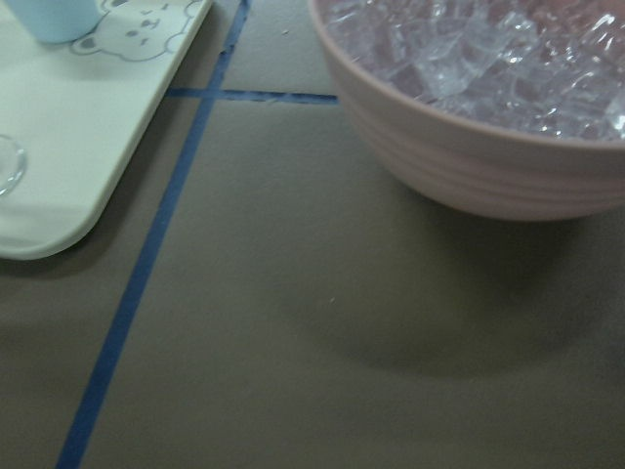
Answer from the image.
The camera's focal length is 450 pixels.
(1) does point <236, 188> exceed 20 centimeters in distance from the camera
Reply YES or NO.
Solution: YES
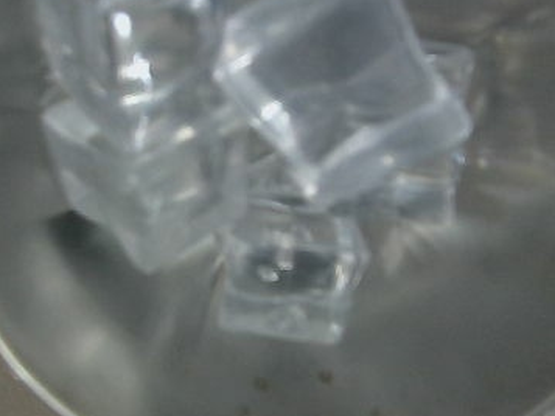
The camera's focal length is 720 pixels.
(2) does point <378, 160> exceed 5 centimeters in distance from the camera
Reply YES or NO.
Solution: YES
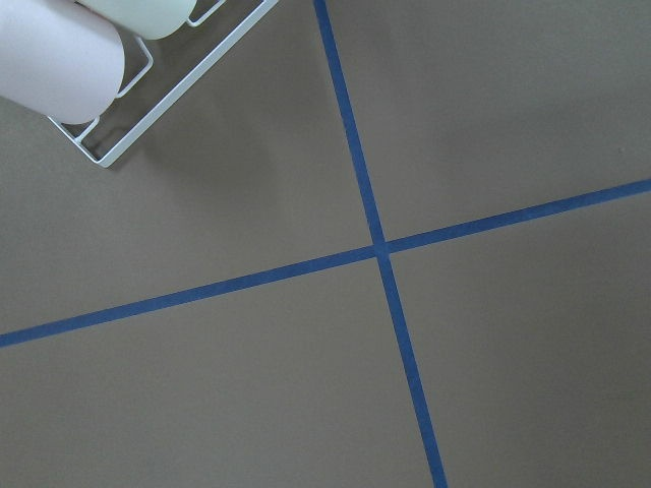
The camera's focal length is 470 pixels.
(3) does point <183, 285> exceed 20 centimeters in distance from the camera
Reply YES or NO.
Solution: YES
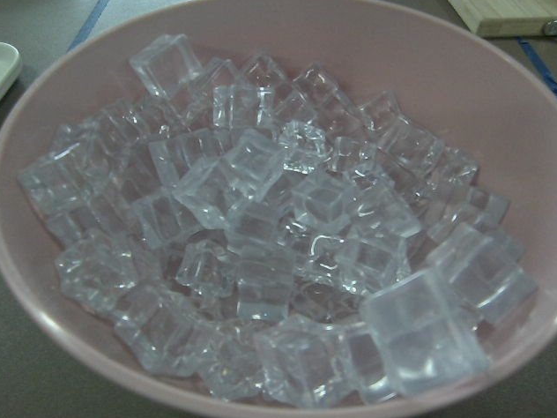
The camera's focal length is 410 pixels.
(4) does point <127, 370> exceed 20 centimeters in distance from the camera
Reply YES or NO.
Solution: NO
